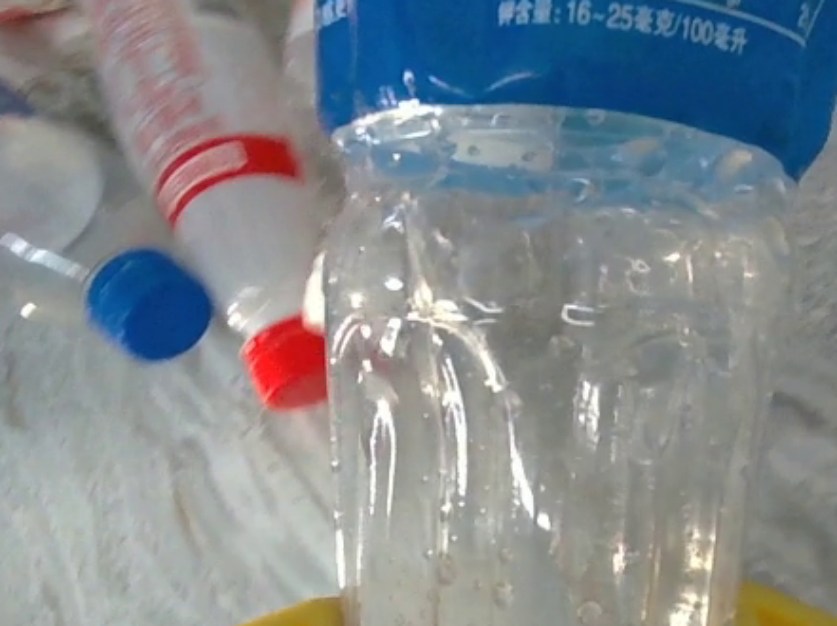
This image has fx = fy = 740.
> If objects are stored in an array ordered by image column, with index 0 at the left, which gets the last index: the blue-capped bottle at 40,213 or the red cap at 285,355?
the red cap
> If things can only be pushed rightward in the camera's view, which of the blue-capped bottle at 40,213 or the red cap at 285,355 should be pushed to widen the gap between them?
the red cap
